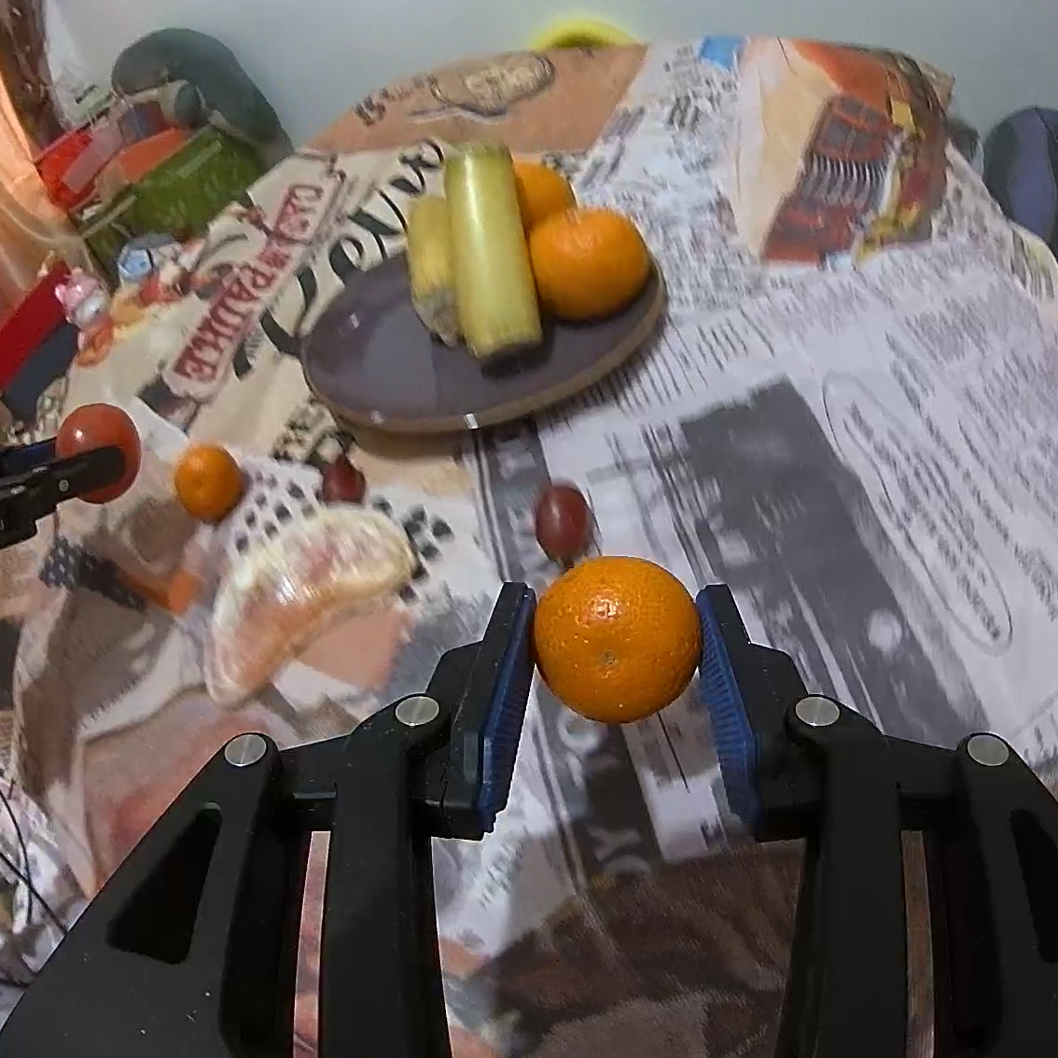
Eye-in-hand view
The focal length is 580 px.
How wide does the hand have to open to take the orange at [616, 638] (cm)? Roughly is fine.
3 centimeters
